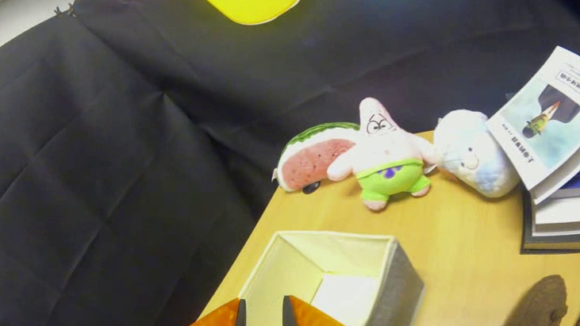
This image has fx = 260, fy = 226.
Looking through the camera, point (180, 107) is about 1.03 m away.
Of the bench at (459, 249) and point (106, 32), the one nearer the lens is the bench at (459, 249).
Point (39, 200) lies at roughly 0.56 m from the camera.
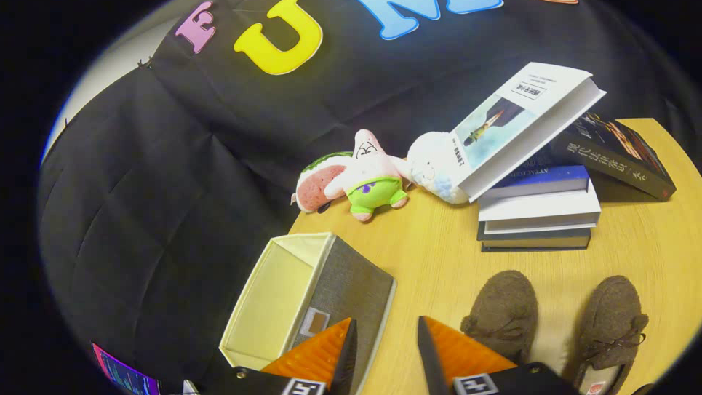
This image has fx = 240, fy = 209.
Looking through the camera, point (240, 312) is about 0.34 m away.
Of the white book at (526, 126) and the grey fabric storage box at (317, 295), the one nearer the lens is the white book.
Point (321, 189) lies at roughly 0.69 m from the camera.
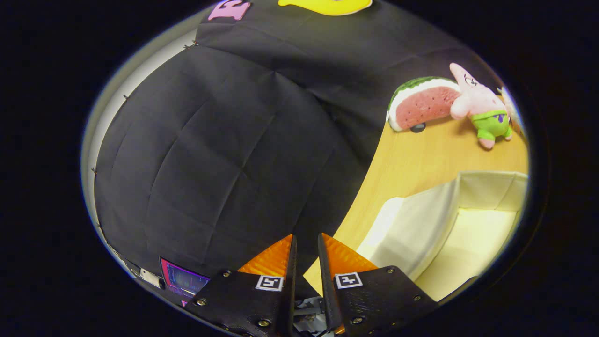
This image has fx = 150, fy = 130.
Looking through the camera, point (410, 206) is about 0.29 m away.
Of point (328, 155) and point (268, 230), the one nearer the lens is point (268, 230).
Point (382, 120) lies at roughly 0.66 m from the camera.
